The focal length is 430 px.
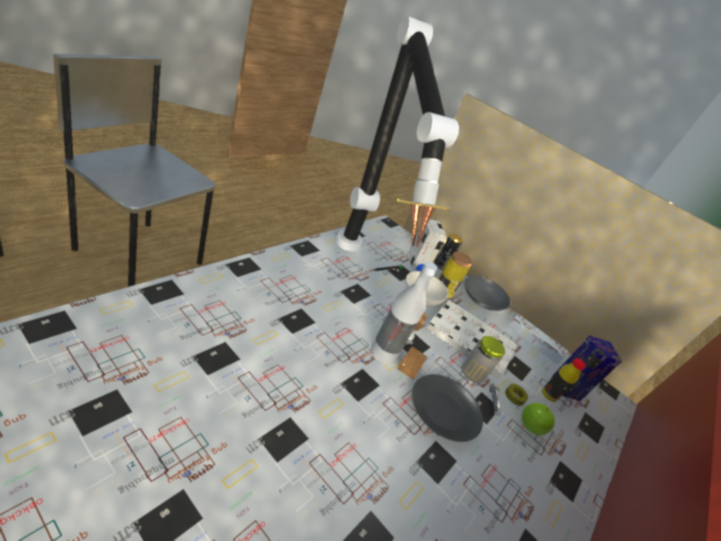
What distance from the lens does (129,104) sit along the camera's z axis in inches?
70.38

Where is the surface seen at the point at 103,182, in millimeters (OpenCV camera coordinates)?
(-993, -339, 1650)

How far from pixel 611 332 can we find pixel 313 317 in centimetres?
110.4

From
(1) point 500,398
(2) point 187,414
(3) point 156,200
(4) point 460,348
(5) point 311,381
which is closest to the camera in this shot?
(2) point 187,414

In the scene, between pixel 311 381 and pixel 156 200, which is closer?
pixel 311 381

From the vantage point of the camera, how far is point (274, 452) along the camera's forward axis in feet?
2.71

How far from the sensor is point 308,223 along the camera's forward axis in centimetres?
281.1

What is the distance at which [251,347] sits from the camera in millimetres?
1005

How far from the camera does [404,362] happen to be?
109.6 cm

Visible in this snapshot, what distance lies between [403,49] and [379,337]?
792mm

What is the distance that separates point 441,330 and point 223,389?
25.27 inches

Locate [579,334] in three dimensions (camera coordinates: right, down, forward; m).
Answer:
(0.824, 0.240, 1.613)

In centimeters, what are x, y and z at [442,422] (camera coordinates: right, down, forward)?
(19.4, 36.1, 101.6)

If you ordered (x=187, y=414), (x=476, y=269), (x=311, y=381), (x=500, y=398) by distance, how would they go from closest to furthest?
(x=187, y=414) < (x=311, y=381) < (x=500, y=398) < (x=476, y=269)

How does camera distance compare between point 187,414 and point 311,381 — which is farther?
point 311,381

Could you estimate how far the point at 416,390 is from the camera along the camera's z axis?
3.440 feet

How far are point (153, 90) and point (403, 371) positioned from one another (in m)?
1.62

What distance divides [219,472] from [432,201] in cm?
73.7

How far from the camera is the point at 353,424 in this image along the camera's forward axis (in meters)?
0.94

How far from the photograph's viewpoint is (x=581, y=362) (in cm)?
115.5

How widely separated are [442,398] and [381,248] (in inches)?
25.15

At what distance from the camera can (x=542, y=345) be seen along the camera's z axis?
1.37 meters
